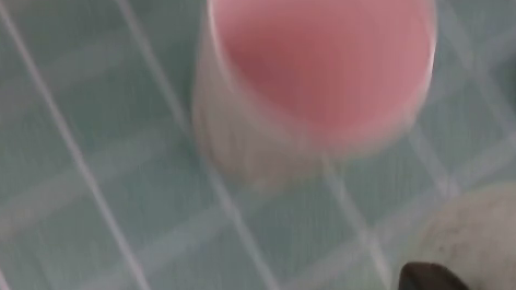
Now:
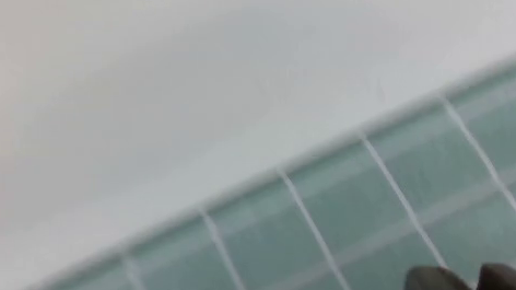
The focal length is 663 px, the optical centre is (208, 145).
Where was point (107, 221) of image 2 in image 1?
out of view
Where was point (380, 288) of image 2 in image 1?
[162, 24]
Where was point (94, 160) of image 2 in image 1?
out of view
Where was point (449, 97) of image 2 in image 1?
out of view
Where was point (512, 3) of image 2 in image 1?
out of view
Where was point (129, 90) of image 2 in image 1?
out of view
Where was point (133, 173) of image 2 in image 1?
out of view
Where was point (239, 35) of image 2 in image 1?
out of view
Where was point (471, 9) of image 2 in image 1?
out of view
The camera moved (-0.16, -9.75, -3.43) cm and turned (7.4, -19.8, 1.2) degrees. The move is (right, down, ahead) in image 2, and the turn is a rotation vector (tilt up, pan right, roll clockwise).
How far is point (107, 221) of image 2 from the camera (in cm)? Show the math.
In image 1: out of view, so can't triangulate
Estimated depth ≈ 39.9 cm
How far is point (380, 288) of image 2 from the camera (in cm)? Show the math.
In image 1: (162, 24)
Lens distortion: small
Corrected for the turn = (162, 24) rotated by (-7.4, 19.8, -1.2) degrees = (393, 108)
Shift in y = 108 − 288 = -180 px
Pixels from centre = 108 − 145 = -37 px
Depth = (focal length × move down − pixels from centre × move ahead) / shift = (663 × (-9.75) − (-37) × (-3.43)) / (-180) = (-6464.25 − 126.91) / (-180) = -6591.16 / (-180) = 36.6 cm
